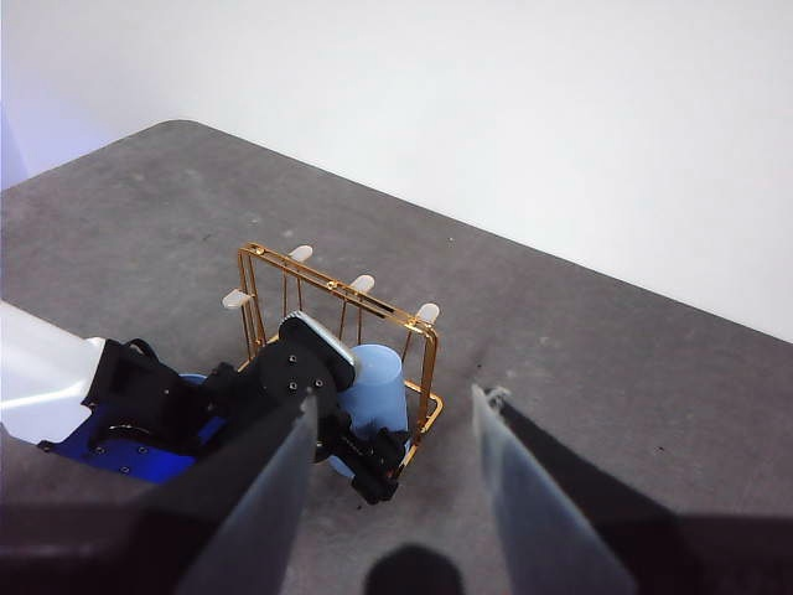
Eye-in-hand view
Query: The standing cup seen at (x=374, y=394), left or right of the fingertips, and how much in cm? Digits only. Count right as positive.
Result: -2.7
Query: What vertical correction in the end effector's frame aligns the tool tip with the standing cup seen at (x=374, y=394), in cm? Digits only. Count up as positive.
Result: -17.7
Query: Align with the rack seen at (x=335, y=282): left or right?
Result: left
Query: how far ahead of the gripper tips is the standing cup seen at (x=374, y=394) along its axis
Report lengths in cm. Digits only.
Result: 30.5
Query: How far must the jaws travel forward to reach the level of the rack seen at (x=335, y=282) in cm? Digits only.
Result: 37.8
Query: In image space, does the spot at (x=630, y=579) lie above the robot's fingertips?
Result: no
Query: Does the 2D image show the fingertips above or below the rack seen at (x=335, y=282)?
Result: below
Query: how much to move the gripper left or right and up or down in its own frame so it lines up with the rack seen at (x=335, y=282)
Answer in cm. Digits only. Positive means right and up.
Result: -6.5, -10.1
